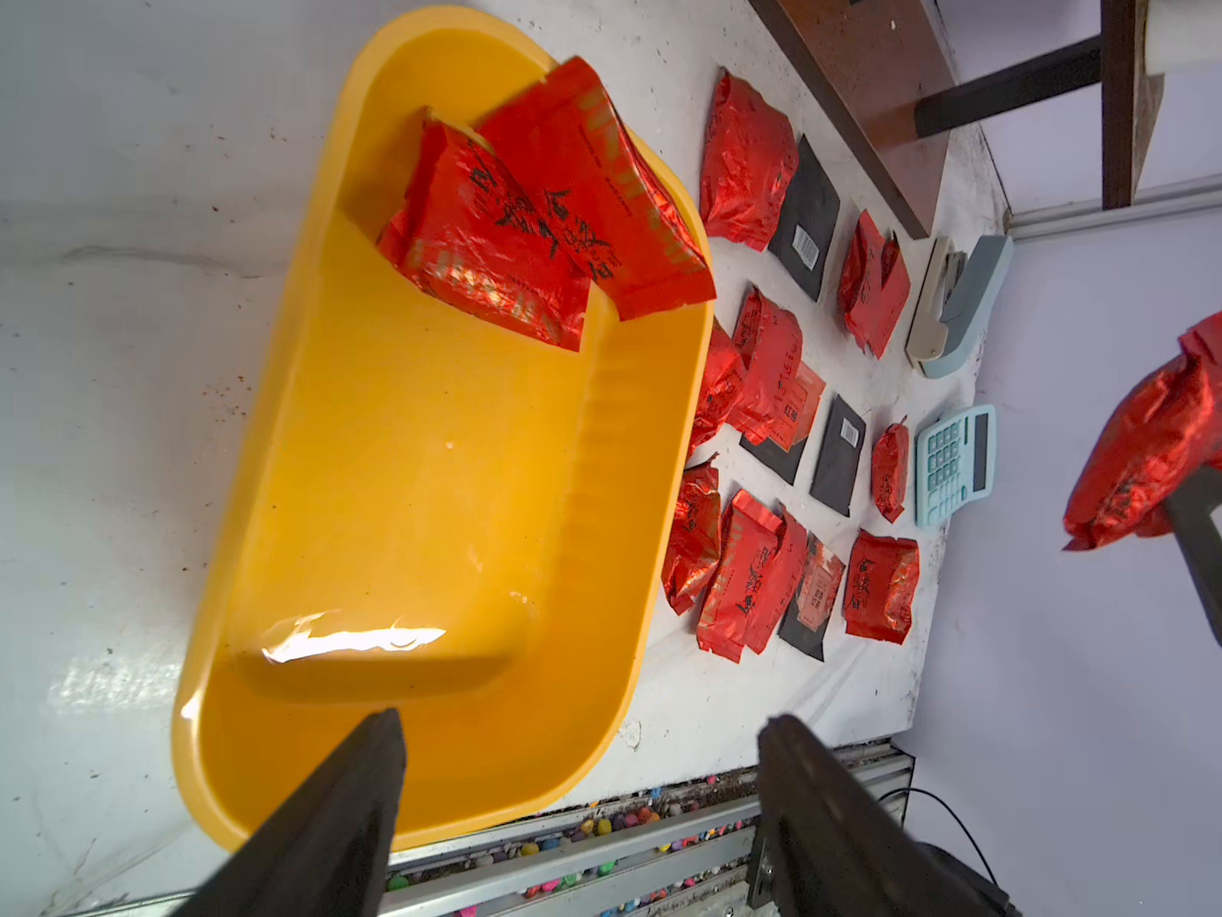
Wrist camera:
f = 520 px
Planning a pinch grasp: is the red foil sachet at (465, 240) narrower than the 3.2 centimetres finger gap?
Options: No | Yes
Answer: No
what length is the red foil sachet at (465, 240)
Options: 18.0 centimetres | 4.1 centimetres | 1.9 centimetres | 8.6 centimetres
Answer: 8.6 centimetres
